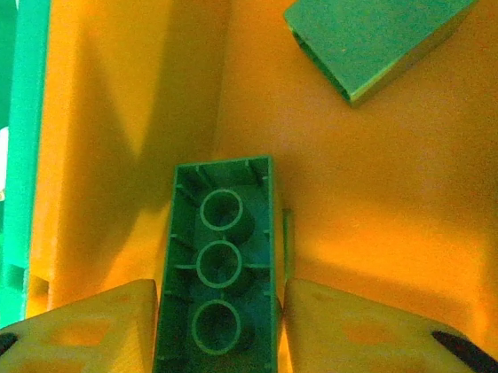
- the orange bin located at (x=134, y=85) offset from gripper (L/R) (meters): 0.023 left
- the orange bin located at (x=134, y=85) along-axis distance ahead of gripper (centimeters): 2.4
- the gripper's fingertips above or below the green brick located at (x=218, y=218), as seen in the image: below
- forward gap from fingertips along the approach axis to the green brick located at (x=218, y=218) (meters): 0.019
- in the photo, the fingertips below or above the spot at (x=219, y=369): above
